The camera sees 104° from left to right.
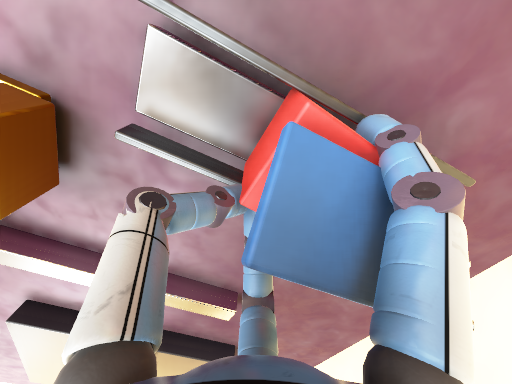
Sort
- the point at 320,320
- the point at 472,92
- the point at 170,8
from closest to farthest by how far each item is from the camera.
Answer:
the point at 170,8 → the point at 472,92 → the point at 320,320

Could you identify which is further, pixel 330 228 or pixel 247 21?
pixel 247 21

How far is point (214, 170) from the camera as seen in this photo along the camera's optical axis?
0.133 m

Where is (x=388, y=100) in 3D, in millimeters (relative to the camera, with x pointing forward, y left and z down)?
(139, -91, -63)

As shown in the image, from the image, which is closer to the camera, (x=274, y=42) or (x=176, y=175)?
(x=274, y=42)

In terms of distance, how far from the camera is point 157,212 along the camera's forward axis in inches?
2.88

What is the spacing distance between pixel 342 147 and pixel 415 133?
3.0 centimetres

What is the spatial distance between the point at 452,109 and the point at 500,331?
1.515ft

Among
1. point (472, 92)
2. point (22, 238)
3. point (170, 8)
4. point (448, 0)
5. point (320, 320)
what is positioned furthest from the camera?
point (320, 320)

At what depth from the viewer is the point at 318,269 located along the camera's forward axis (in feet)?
0.214

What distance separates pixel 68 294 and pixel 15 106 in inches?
10.92

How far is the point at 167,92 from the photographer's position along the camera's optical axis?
12.4cm

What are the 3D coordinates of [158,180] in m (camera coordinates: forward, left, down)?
(0.177, 0.085, -0.010)

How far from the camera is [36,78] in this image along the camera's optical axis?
136mm

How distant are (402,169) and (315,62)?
0.309 feet

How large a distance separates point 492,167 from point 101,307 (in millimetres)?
262

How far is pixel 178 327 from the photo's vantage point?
0.324 m

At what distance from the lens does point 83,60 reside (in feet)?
0.426

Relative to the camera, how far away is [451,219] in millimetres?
54

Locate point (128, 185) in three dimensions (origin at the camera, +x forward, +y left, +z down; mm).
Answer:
(180, 114, -6)

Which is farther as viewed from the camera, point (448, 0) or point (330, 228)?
point (448, 0)

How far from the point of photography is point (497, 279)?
375 mm

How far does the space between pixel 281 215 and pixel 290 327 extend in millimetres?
329
